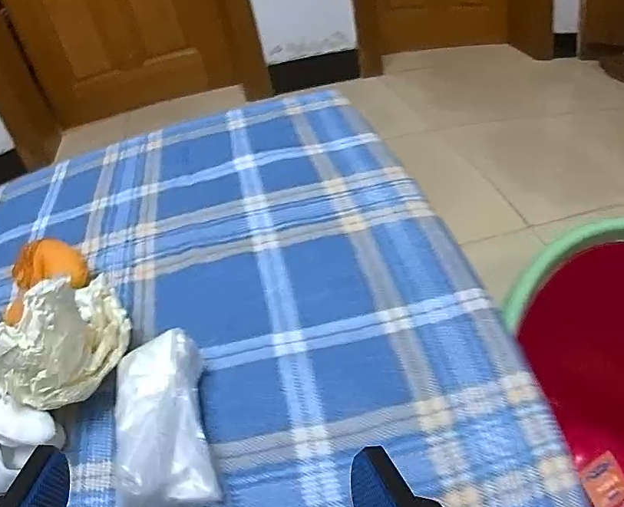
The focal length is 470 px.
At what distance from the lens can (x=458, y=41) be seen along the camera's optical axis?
1986mm

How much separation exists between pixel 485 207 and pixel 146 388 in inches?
44.10

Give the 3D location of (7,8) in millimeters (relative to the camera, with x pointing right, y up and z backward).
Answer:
(-1111, 1040, -1410)

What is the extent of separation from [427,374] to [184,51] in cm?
183.8

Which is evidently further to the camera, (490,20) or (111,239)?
(490,20)

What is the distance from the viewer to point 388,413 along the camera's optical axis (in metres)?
0.17

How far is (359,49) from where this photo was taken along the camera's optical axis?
1.70m

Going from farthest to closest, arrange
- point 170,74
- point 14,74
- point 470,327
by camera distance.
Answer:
point 170,74 → point 14,74 → point 470,327

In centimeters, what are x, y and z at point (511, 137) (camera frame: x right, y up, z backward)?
(63.9, 37.8, -138.2)

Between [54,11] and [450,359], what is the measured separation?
1.94m

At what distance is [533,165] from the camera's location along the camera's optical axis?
49.86 inches

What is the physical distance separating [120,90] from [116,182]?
1.70m

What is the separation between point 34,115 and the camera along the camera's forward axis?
5.180 feet

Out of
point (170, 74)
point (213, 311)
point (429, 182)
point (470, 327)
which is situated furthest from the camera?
point (170, 74)

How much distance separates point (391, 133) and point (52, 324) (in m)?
1.39

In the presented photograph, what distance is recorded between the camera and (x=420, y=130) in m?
1.44

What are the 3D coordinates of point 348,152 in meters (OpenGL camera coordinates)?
(0.025, 0.067, -0.311)

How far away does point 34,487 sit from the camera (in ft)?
0.25

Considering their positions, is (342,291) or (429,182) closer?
(342,291)

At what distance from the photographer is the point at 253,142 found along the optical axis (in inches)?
13.24

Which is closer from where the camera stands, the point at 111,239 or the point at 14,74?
the point at 111,239

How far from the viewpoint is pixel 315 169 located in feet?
0.98

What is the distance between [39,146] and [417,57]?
159.3 cm
